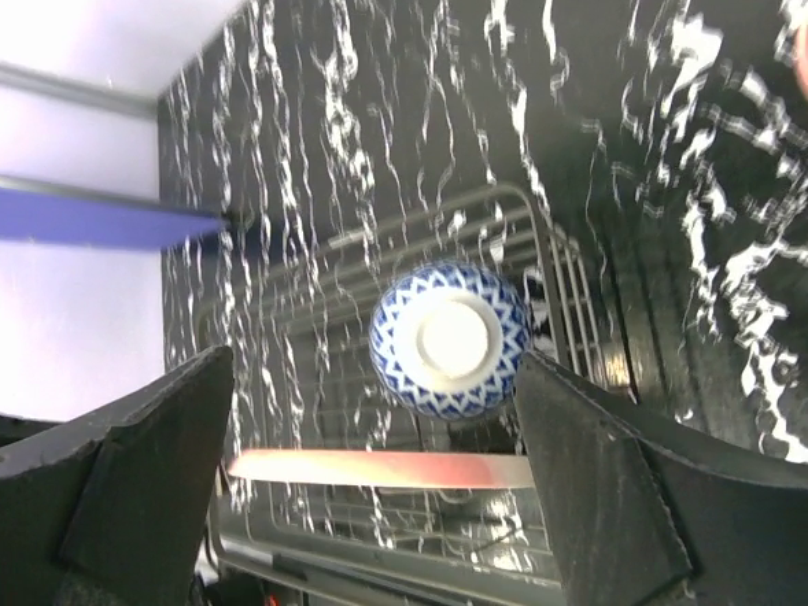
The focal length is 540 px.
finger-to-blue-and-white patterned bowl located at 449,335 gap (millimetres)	192
